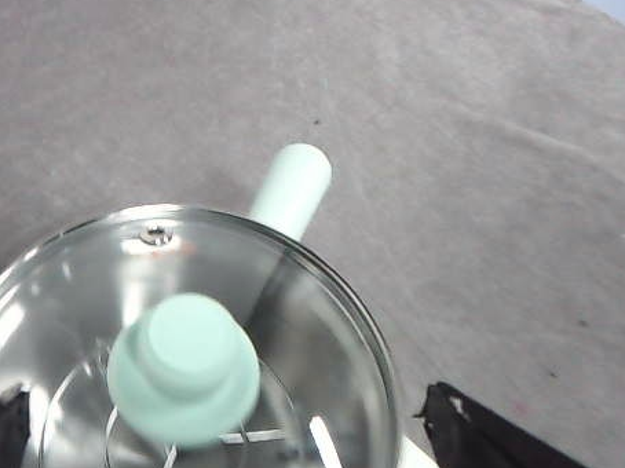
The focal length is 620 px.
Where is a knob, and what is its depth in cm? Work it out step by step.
Position in the image: (183, 362)
Edge pixels: (121, 417), (246, 334)
Size in the image = sqrt((246 - 121)^2 + (417 - 334)^2) = 150 px
Actual size: about 4.7 cm
Distance = focal length * actual size / size in the image = 620 * 4.7 / 150 = 19.4 cm
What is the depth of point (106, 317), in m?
0.248
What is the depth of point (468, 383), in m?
0.400
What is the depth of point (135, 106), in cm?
49.7
